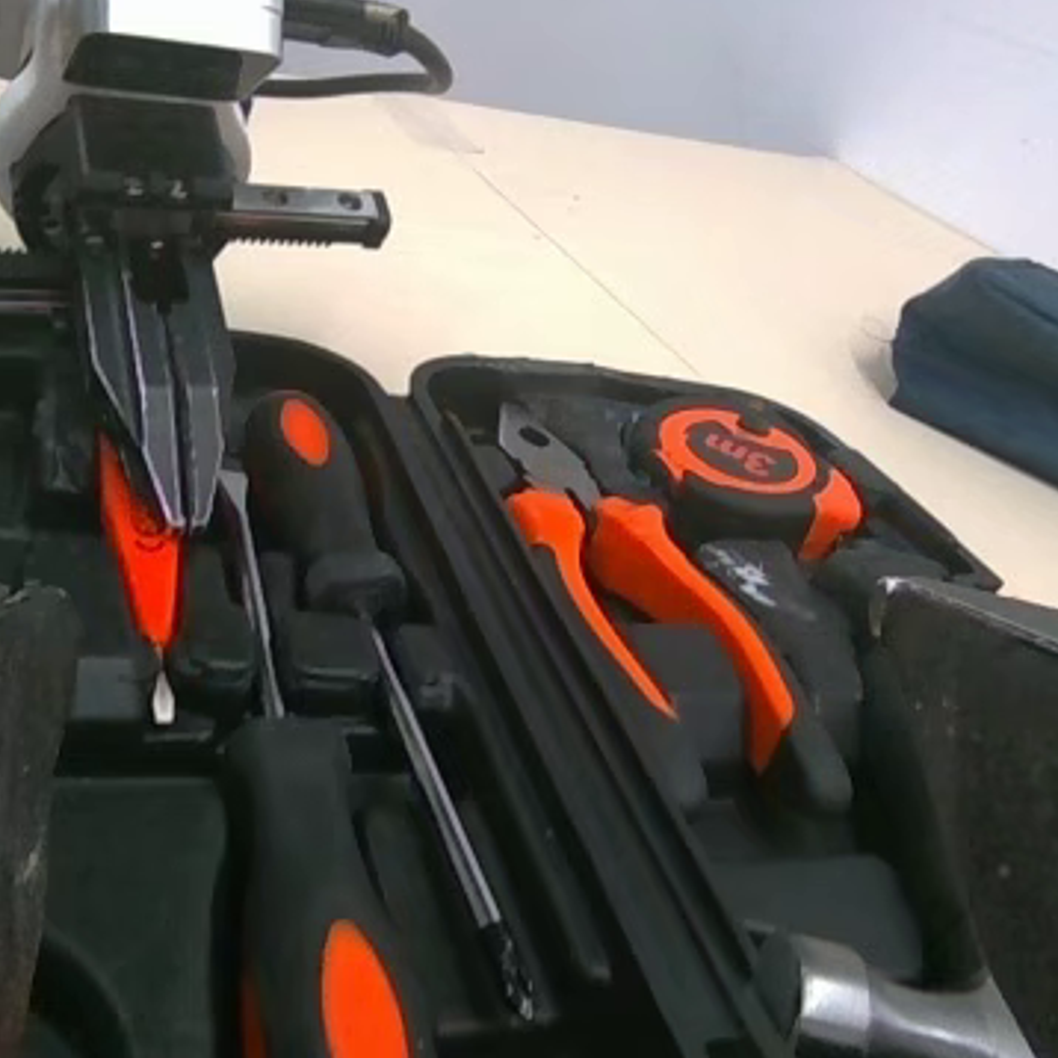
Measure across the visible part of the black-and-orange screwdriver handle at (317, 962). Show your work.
Physical size ≈ 2.2 cm
Edge pixels: (245, 968), (401, 956)
Apparent size = sqrt((401 - 245)^2 + (968 - 956)^2) = 156 px
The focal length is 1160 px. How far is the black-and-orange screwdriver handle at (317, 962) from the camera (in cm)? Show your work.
Distance = focal length * physical size / apparent size = 1160 * 2.2 / 156 = 16.4 cm
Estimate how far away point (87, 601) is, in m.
0.220
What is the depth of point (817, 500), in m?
0.314
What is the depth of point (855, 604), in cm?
27.5
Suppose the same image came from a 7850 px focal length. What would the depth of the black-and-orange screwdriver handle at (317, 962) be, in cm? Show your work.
Distance = focal length * physical size / apparent size = 7850 * 2.2 / 156 = 110.7 cm
